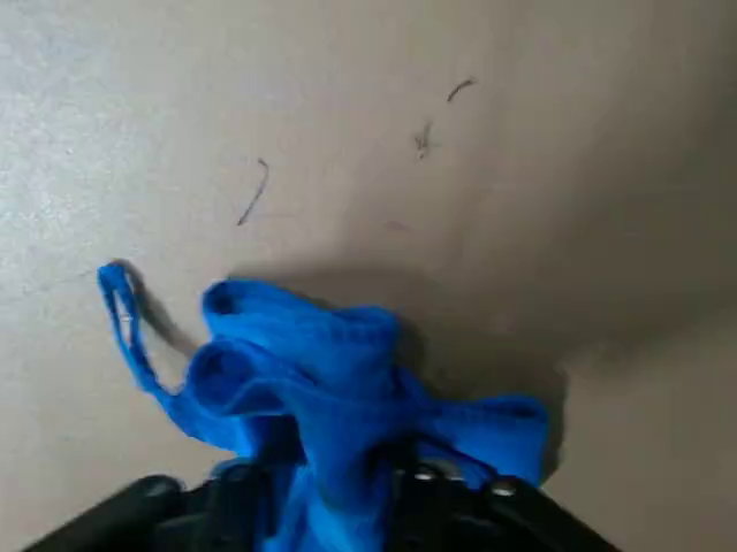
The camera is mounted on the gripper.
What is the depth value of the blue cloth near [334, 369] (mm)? around 123 mm
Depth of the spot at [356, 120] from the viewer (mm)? around 111 mm
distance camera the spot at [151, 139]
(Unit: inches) around 4.5 in
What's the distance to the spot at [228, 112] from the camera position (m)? around 0.110 m
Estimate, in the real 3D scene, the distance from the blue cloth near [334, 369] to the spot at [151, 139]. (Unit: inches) around 3.0 in
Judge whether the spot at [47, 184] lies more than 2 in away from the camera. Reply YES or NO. YES
